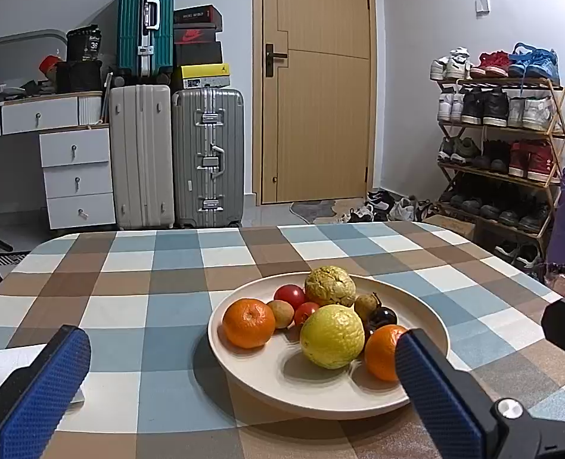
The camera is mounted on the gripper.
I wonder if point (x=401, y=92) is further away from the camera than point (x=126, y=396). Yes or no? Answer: Yes
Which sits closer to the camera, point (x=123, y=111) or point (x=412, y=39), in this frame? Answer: point (x=123, y=111)
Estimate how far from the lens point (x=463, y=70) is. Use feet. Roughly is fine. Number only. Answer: 6
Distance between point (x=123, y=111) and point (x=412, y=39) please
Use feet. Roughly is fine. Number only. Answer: 7
